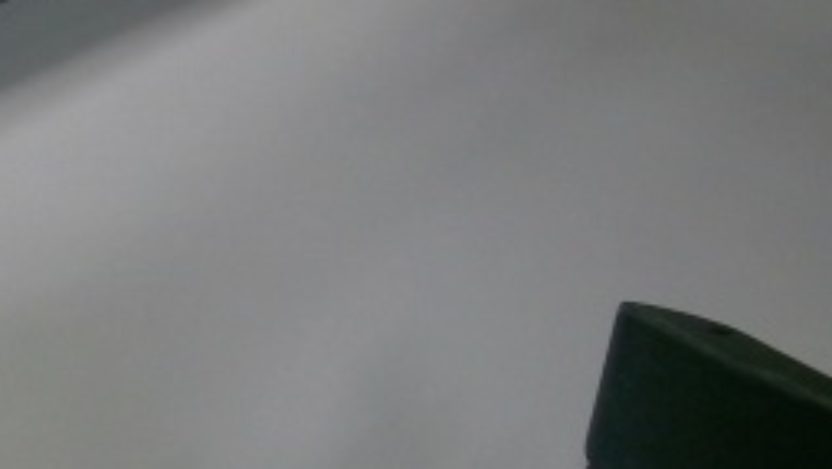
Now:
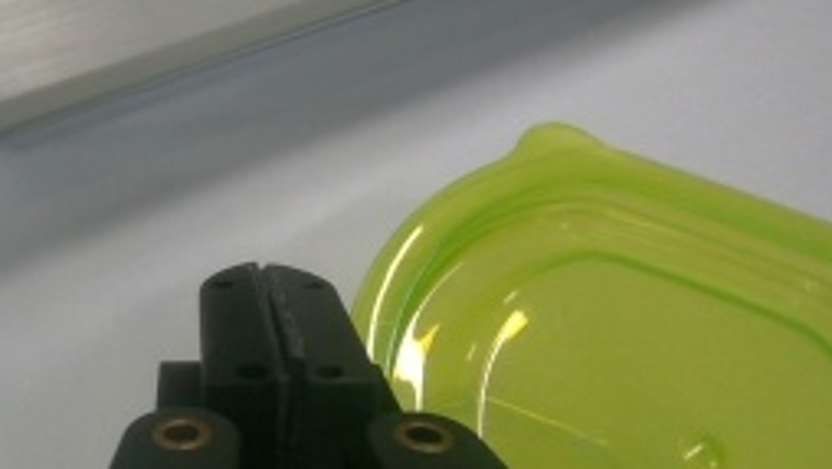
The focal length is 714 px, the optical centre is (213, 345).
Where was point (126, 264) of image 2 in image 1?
out of view
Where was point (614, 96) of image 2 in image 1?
[239, 45]
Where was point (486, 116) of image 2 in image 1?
[104, 82]
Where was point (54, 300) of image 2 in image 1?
out of view
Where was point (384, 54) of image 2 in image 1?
[4, 42]
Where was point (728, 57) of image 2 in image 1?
out of view
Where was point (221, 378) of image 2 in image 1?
on the gripper
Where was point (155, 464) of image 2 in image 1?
on the gripper
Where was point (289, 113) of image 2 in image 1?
out of view
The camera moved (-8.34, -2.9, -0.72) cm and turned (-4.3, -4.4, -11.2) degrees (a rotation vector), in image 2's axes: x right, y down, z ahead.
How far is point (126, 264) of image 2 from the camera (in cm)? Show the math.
Same point in image 1: out of view, so can't triangulate
Depth by eye ≈ 17.9 cm
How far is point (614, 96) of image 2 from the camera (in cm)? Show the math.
Same point in image 1: (239, 45)
Lens distortion: small
With the camera's turn undone = (239, 45) rotated by (4.3, 4.4, 11.2) degrees = (362, -6)
Disparity in x = 362 - 614 = -252 px
Pixels from centre = 362 - 213 = 149 px
Depth = (focal length * move right - pixels from centre * move ahead) / disparity = (714 * (-8.34) - 149 * (-0.72)) / (-252) = (-5954.76 - (-107.28)) / (-252) = -5847.48 / (-252) = 23.2 cm
